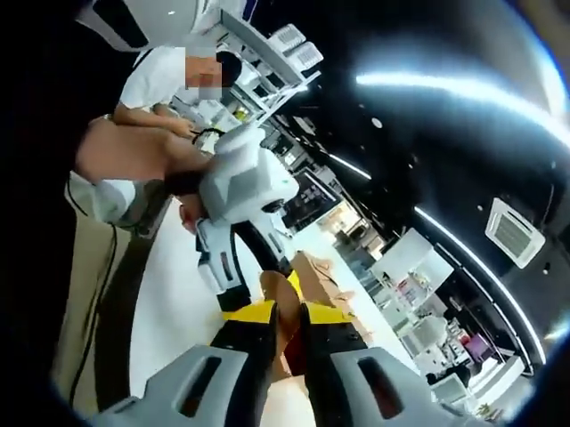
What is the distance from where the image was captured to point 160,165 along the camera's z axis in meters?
0.17

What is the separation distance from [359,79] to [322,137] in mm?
3113

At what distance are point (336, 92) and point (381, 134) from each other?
3.957ft

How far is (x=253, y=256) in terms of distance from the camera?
0.42m

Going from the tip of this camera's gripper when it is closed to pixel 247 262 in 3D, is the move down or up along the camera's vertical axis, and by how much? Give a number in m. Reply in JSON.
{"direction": "down", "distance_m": 0.045}

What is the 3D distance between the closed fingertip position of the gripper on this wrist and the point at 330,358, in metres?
0.07

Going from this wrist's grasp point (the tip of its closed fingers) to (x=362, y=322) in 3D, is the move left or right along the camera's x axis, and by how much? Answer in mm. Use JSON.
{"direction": "right", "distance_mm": 269}

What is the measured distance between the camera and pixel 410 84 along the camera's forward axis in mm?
1342

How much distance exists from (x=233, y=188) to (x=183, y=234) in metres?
0.20

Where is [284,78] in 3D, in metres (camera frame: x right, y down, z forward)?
(-0.063, -1.830, 2.037)

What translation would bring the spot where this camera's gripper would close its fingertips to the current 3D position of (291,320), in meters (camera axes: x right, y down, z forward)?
(-0.010, 0.012, -0.021)

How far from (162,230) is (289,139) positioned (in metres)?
5.77

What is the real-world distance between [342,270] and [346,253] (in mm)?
4296

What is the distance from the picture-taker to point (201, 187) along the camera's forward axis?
0.16 m

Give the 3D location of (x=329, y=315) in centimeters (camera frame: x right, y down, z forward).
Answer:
(2.2, 5.4, 8.8)

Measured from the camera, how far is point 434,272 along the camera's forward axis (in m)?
2.97

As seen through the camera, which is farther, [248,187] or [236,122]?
[236,122]

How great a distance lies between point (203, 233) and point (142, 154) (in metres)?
0.13

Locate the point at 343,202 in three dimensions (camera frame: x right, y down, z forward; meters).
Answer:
(0.211, -0.049, 0.712)

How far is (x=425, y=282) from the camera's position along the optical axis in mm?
2954

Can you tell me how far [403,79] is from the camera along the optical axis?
136.7cm

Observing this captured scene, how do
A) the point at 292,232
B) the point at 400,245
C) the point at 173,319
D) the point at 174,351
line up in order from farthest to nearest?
the point at 400,245
the point at 292,232
the point at 173,319
the point at 174,351

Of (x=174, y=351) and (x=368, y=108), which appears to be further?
(x=368, y=108)

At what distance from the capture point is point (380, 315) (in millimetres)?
887

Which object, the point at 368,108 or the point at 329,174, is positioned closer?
the point at 368,108

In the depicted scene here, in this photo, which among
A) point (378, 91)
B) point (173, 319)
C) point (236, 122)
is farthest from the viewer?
point (378, 91)

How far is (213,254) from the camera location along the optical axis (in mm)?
151
